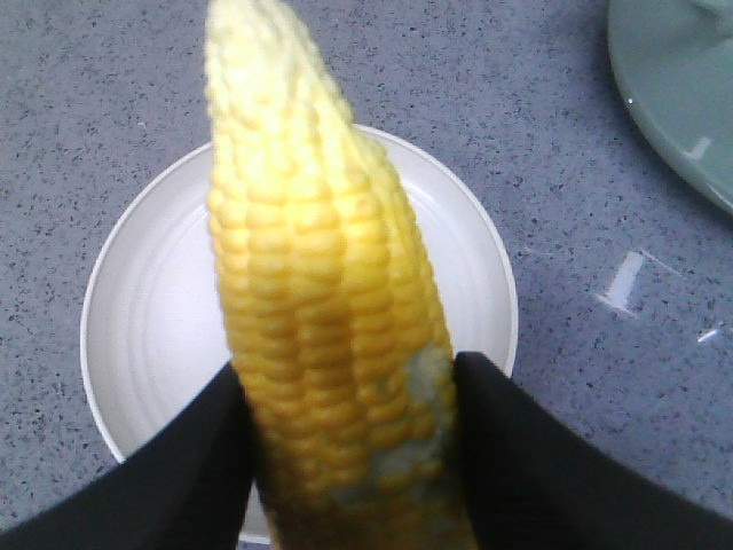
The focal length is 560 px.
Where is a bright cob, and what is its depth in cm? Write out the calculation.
Location: (339, 343)
Opposite edges: (221, 299), (426, 256)
Size in the image = √((426 - 221)² + (299 - 256)²) = 209 px
True size ≈ 3.7 cm
Distance from the camera = focal length · true size / size in the image = 560 · 3.7 / 209 = 9.9 cm
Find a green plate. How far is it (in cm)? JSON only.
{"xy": [670, 46], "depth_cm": 24.3}
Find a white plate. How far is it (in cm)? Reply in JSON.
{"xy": [154, 344], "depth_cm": 26.1}
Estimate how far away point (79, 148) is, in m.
0.319
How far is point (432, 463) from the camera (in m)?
0.101
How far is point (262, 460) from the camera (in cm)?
10.4
